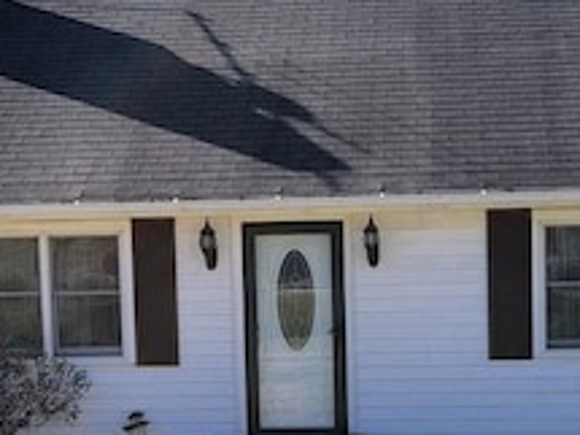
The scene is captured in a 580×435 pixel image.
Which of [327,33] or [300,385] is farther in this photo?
[327,33]

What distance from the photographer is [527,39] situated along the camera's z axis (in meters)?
11.2

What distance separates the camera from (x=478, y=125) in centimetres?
999

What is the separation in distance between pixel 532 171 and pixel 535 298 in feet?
3.80

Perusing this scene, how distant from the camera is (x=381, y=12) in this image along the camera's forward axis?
39.1 ft

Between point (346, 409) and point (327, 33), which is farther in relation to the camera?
point (327, 33)

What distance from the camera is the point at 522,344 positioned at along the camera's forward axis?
366 inches

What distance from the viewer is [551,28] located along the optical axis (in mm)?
11292

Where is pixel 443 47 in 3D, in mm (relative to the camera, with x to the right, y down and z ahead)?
(1678, -1840, 11218)

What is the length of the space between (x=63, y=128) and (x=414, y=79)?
3.61 meters

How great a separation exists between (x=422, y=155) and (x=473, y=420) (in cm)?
250

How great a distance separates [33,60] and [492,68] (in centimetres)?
504

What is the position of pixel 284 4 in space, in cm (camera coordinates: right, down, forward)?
(-5, -249, 1224)

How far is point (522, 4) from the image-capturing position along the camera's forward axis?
1176cm

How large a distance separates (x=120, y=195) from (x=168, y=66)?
233cm

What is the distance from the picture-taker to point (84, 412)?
9.75 meters

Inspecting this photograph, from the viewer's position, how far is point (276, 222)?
31.8 feet

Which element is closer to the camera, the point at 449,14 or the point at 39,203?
the point at 39,203

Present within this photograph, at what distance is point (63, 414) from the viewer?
380 inches

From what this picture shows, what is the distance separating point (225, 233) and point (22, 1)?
16.0 ft

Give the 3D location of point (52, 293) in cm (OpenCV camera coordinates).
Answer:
(-224, 72, 991)
